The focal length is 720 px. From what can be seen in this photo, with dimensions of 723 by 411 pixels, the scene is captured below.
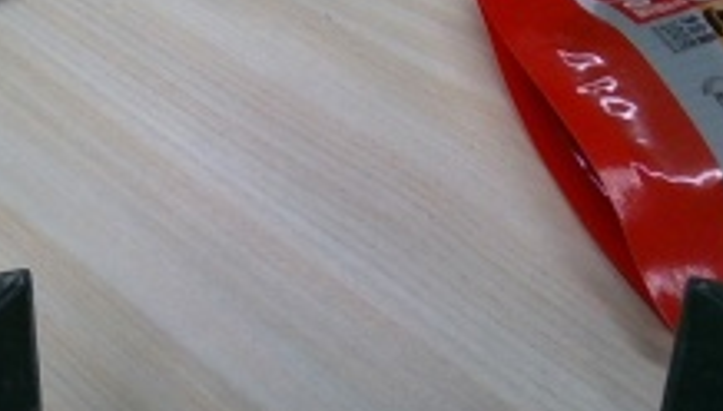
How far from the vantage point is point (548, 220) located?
0.471 feet

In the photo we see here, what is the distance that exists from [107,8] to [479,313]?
11.1 cm

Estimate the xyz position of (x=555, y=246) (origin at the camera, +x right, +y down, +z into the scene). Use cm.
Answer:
(3.6, 0.8, 14.0)

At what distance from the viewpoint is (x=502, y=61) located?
158 millimetres

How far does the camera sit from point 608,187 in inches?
5.21

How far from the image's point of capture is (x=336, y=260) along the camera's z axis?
0.136 m

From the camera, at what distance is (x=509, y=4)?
0.158m

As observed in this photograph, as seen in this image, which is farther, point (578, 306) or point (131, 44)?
point (131, 44)

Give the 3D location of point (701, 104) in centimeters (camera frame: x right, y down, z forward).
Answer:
(6.0, -1.8, 13.8)

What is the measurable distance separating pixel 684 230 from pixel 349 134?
65 millimetres

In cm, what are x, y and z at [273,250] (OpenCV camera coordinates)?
(-1.7, 0.9, 13.6)

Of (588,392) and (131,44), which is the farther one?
(131,44)

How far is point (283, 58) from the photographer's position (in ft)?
0.531

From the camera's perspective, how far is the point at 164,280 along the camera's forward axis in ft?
0.431

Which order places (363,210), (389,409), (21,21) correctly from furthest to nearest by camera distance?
(21,21) > (363,210) > (389,409)

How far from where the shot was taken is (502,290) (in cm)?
13.5

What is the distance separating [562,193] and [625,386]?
3.9cm

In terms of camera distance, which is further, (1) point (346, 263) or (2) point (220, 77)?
(2) point (220, 77)

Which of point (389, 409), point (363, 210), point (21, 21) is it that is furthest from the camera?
point (21, 21)

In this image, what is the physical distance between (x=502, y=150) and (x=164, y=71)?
0.075 metres

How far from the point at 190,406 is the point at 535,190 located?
0.078m

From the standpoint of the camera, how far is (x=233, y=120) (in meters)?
0.152

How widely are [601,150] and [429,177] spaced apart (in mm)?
32
